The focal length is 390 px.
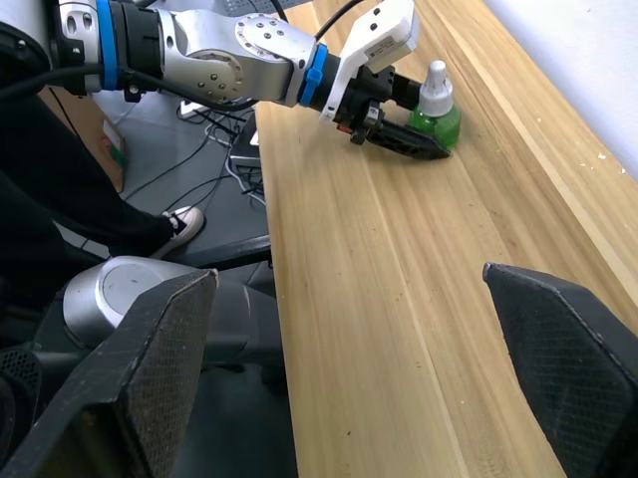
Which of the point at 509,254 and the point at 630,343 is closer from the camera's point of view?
the point at 630,343

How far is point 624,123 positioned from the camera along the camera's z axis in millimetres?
352

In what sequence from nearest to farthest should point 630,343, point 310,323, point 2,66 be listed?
1. point 630,343
2. point 2,66
3. point 310,323

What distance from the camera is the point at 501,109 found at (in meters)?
0.39

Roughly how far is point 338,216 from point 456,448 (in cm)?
20.6

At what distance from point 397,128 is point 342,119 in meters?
0.05

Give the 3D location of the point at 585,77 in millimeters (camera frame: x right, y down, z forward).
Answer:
(270, -163, 388)

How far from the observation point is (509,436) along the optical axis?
24.6 centimetres

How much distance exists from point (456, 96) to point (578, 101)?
118mm

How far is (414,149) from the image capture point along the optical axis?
365mm

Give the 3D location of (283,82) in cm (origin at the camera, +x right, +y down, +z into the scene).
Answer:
(-2.9, -12.9, 32.0)

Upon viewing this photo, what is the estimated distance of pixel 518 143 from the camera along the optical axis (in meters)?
0.36

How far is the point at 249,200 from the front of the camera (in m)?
1.25

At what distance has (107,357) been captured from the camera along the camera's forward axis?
63mm

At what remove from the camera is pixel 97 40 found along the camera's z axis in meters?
0.25

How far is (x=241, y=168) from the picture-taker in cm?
130.7

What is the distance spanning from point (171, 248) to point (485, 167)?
99.3 centimetres

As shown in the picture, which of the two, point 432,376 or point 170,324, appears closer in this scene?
point 170,324

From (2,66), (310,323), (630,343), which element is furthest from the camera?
(310,323)

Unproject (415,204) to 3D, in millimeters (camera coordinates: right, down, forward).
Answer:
(87, -30, 351)

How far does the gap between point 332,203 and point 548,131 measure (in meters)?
0.21

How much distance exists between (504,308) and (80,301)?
12.96 inches

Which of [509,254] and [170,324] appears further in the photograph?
[509,254]
